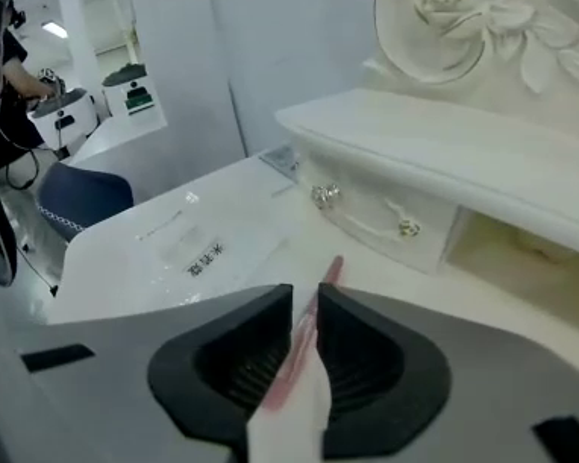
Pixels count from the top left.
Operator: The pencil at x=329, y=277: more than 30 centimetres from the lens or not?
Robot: No.
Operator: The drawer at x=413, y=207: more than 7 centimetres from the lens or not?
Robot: Yes.
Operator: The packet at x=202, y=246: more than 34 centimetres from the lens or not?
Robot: No.
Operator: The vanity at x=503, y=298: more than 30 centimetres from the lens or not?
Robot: No.
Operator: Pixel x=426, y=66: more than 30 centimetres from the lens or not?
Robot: No.
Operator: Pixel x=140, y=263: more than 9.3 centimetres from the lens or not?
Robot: Yes.
